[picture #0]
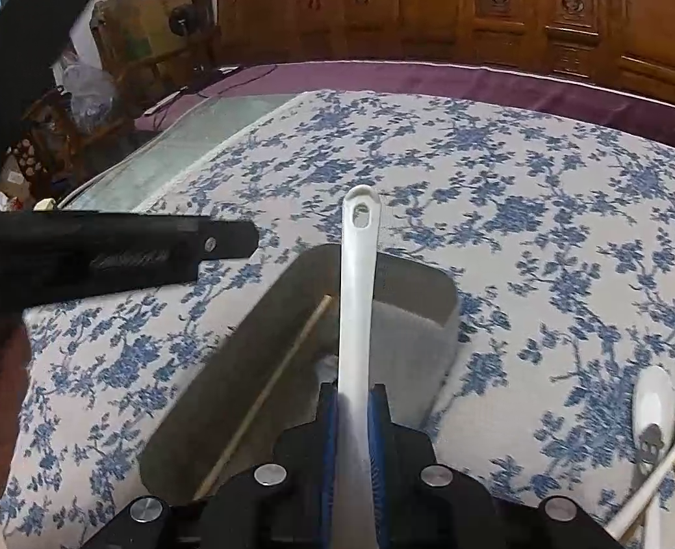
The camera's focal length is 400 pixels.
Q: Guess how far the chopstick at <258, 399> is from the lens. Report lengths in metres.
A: Close to 0.267 m.
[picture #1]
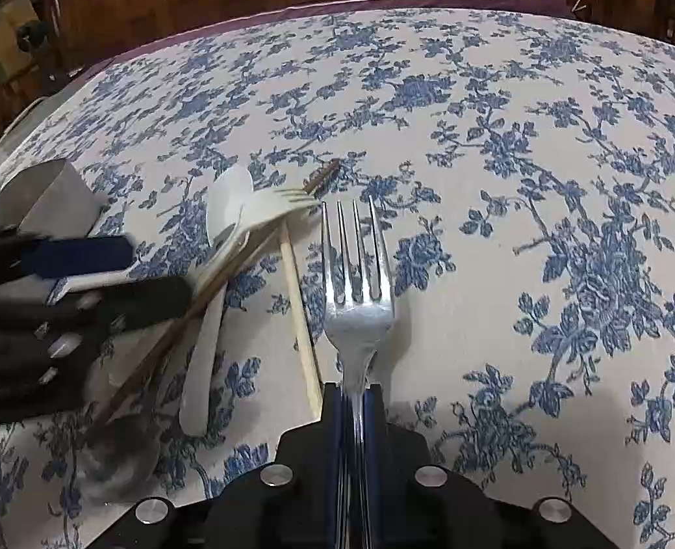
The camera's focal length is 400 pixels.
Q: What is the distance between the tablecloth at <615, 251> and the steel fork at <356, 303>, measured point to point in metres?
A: Roughly 0.138 m.
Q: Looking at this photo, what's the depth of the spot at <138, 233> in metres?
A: I'd estimate 0.255 m.
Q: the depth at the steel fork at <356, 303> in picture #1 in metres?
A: I'd estimate 0.145 m.
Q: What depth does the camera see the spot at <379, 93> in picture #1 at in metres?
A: 0.302 m, roughly.
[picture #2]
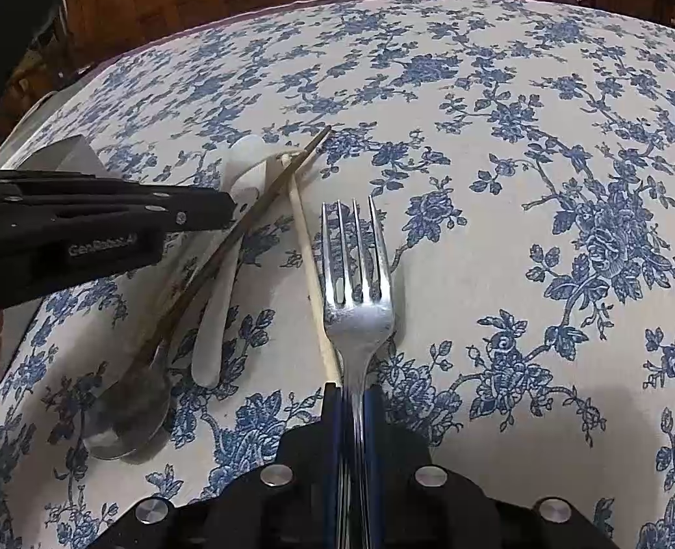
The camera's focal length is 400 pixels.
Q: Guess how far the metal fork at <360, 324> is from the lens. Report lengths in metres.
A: It's about 0.141 m away.
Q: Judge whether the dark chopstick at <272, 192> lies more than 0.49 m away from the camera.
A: no
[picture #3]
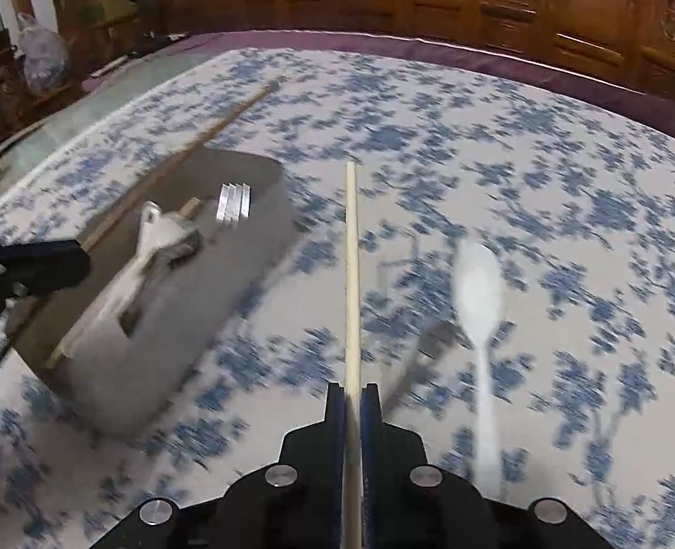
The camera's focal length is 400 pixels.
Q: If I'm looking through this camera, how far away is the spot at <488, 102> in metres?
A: 0.448 m or so.
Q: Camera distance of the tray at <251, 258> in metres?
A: Close to 0.252 m.
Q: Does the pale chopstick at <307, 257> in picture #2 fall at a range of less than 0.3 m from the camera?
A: yes
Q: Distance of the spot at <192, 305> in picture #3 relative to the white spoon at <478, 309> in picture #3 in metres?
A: Estimated: 0.165 m.
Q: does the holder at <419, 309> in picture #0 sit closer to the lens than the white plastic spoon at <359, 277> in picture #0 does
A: no
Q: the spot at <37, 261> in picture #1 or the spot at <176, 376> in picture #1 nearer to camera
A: Going with the spot at <37, 261> in picture #1.
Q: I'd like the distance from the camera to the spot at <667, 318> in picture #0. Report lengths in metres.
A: Looks like 0.235 m.
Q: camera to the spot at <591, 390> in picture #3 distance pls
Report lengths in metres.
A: The spot at <591, 390> in picture #3 sits about 0.190 m away.
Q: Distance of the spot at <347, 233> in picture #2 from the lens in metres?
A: I'd say 0.174 m.
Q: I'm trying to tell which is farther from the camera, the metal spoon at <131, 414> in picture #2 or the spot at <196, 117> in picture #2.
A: The spot at <196, 117> in picture #2, I'd say.
